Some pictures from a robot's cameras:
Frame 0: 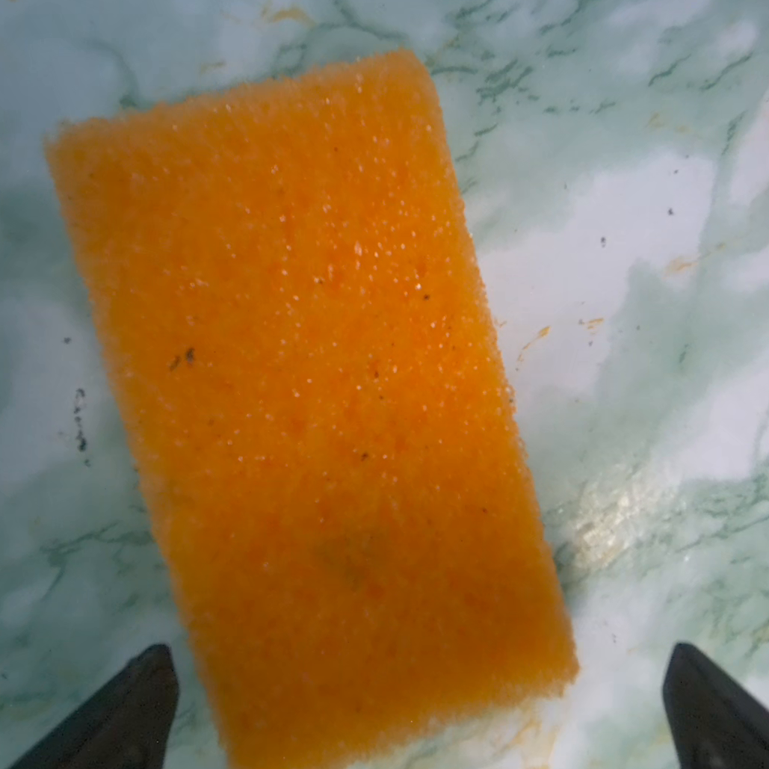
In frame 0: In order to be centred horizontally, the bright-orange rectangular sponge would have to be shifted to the right.
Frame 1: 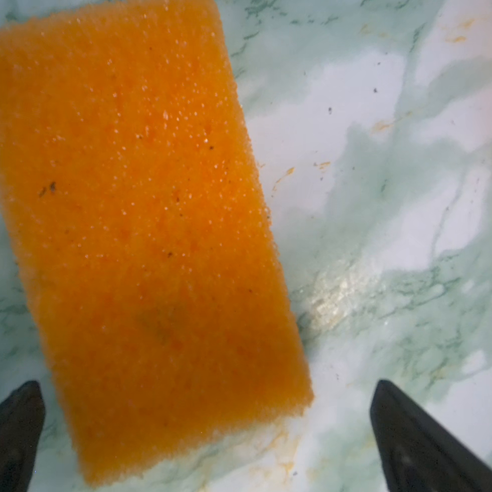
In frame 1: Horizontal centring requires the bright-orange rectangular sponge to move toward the right.
